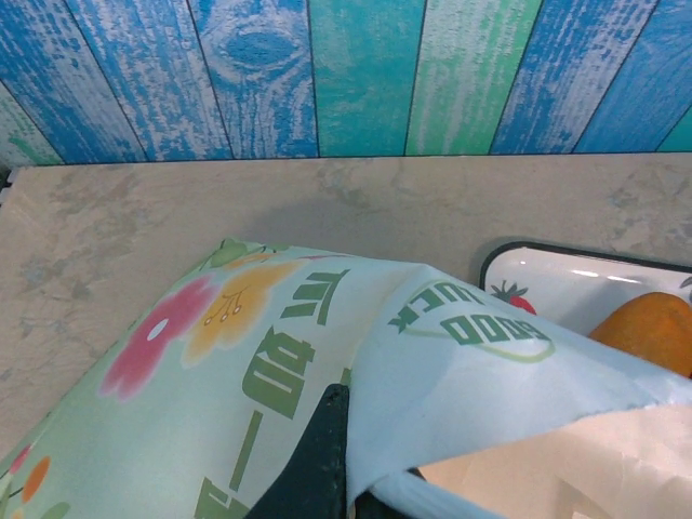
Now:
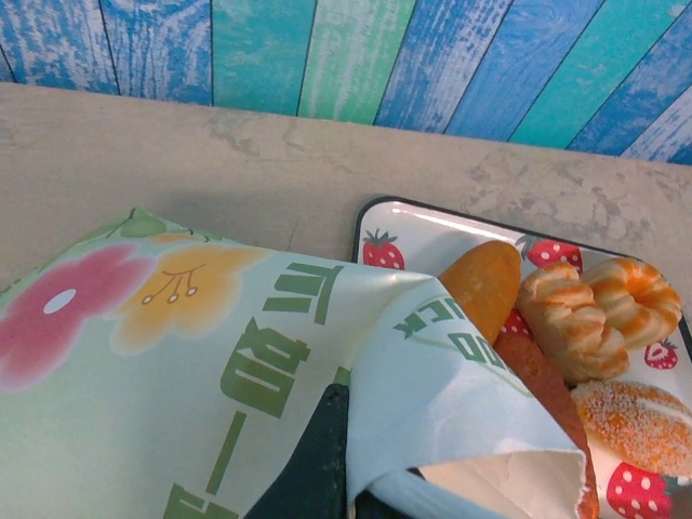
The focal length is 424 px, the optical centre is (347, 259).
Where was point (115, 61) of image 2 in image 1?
[227, 128]
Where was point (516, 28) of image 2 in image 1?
[669, 21]
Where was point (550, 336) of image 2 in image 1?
out of view
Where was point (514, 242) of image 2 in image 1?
[679, 289]
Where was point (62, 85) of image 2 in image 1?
[184, 157]
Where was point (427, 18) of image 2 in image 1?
[550, 33]
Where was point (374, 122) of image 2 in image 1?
[490, 150]
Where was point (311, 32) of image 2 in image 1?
[416, 71]
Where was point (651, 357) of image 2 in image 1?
out of view
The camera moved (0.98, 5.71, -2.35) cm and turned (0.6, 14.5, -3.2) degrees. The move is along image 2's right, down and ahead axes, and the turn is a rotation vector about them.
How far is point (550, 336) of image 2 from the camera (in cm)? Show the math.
Same point in image 1: out of view, so can't triangulate
Depth by eye ≈ 36.8 cm
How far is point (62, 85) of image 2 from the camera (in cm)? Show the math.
Same point in image 1: (184, 157)
Lens distortion: small
With the camera's turn undone = (184, 157) rotated by (-0.6, -14.5, 3.2) degrees = (52, 134)
Disparity in y = 134 − 85 = 49 px
Pixels from centre = 134 − 259 = -125 px
Depth = (focal length × move down − pixels from centre × move ahead) ÷ disparity = (424 × 5.71 − (-125) × (-2.35)) ÷ 49 = (2421.04 − 293.75) ÷ 49 = 2127.29 ÷ 49 = 43.4 cm
